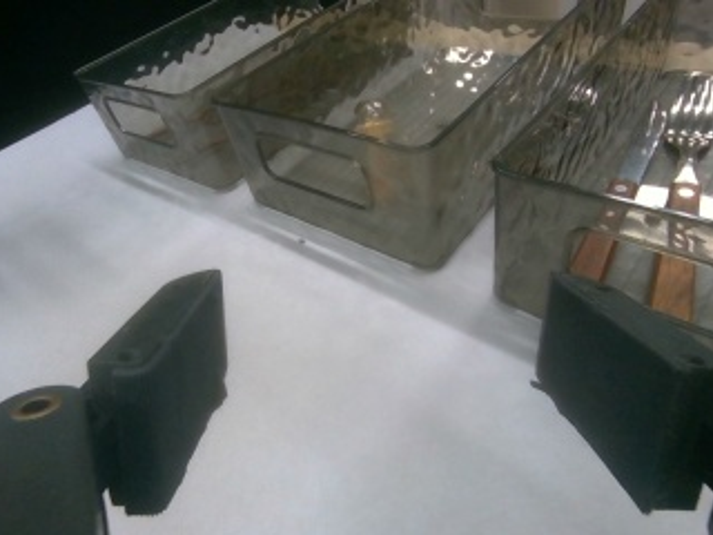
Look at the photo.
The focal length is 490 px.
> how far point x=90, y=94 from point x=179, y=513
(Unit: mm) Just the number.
333
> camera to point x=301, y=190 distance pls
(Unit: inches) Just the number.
11
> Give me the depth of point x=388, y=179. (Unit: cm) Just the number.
23
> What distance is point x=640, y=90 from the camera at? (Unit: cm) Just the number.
32
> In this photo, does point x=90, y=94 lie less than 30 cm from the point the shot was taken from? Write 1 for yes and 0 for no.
0
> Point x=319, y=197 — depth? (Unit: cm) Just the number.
28
